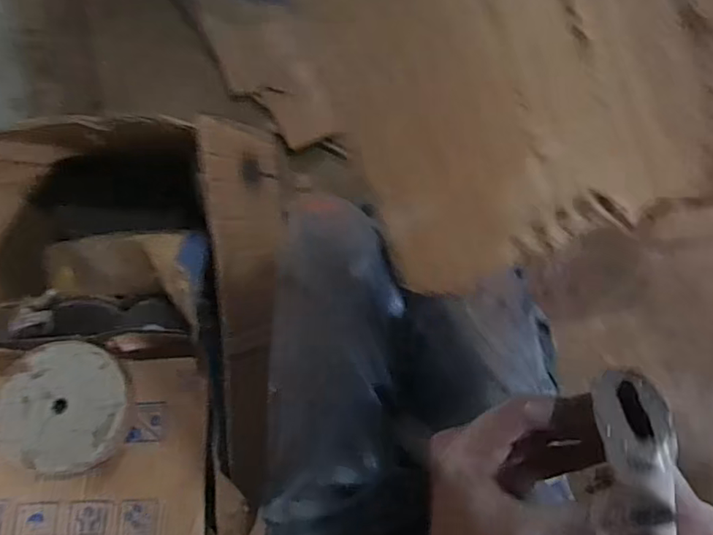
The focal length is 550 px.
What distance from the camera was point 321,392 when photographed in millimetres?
501

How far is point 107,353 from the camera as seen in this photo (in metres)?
0.68

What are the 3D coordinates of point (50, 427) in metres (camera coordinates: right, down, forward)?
(-0.368, 0.192, 0.662)

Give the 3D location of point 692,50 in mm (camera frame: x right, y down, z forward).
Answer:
(85, -55, 138)

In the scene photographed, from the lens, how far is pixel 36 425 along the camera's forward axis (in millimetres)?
657

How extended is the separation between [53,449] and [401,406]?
0.43 metres

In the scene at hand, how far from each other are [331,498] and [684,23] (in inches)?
17.64

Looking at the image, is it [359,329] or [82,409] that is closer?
[359,329]

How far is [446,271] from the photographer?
0.482ft

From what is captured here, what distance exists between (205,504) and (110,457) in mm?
130

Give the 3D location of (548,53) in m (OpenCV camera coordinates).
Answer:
(0.047, -0.053, 0.135)

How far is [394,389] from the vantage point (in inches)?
21.45

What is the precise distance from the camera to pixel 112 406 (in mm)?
659

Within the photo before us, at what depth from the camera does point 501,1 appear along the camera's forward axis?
0.436 feet

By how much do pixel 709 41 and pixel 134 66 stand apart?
113.8 cm

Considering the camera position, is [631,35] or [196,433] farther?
[196,433]

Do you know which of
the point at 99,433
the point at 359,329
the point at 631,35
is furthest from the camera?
the point at 99,433

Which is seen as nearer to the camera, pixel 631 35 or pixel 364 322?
pixel 631 35

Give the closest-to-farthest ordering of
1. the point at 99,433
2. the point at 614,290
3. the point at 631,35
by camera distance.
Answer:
1. the point at 631,35
2. the point at 99,433
3. the point at 614,290

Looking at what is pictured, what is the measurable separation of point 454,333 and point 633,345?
20.91 inches

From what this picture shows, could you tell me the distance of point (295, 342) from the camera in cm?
51.2

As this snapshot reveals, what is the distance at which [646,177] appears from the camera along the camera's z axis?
141 millimetres

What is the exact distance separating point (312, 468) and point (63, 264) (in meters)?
0.49
